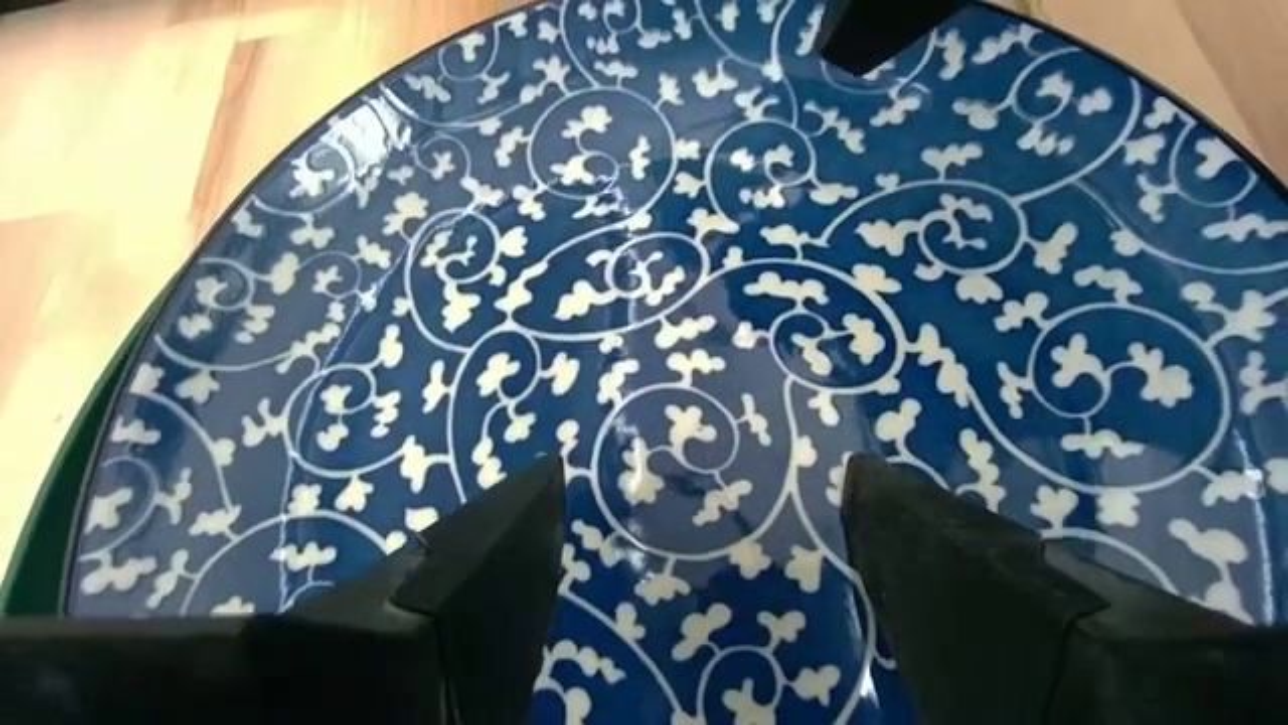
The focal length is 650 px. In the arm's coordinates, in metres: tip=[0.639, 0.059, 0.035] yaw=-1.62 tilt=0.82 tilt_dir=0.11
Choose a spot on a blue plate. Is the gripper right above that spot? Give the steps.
Blue plate: at (765, 345)
Going straight down, the gripper lands at: (710, 482)
Offset right in the picture ≈ 0.012 m
Offset up in the picture ≈ 0.025 m
Picture right, in the arm's axes = (cos(yaw), sin(yaw)) = (cos(-1.62), sin(-1.62)) = (-0.049, -0.999)
Picture up, in the arm's axes = (-sin(yaw), cos(yaw)) = (0.999, -0.049)
Move = offset right × picture right + offset up × picture up = 0.012 × (-0.049, -0.999) + 0.025 × (0.999, -0.049) = (0.024, -0.013) m
Goal = tip + move = (0.639, 0.059) + (0.024, -0.013) = (0.663, 0.046) m
Distance to move = √(0.024² + (-0.013)²) = 0.027 m
Lined up (within 0.02 m)? 0.027 ≥ 0.02, so no
